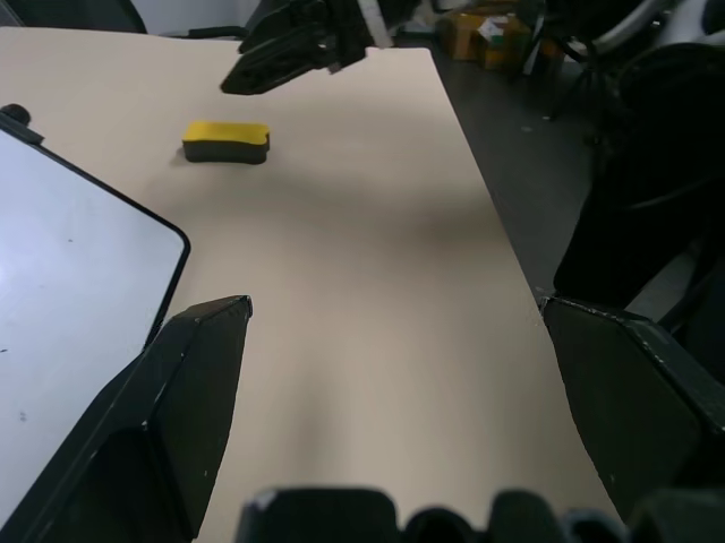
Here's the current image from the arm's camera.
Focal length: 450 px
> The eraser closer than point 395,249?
No.
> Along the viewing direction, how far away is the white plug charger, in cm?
Not in the image.
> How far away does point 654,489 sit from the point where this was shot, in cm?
6.5
